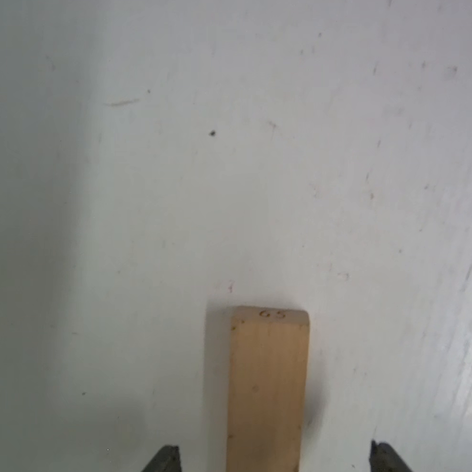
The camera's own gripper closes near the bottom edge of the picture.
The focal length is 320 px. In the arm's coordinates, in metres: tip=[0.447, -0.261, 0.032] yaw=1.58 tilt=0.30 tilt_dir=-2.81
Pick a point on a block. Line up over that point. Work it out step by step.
Block: pixel (268, 365)
Where the gripper would land: (282, 439)
Offset right in the picture ≈ -0.005 m
Offset up in the picture ≈ 0.024 m
Picture right, in the arm's axes = (cos(yaw), sin(yaw)) = (cos(1.58), sin(1.58)) = (-0.009, 1.000)
Picture up, in the arm's axes = (-sin(yaw), cos(yaw)) = (-1.000, -0.009)
Move = offset right × picture right + offset up × picture up = -0.005 × (-0.009, 1.000) + 0.024 × (-1.000, -0.009) = (-0.024, -0.005) m
New position = tip + move = (0.447, -0.261) + (-0.024, -0.005) = (0.423, -0.266) m
Distance to move = √((-0.024)² + (-0.005)²) = 0.025 m
Lined up already (within 0.02 m)? 0.025 ≥ 0.02, so no
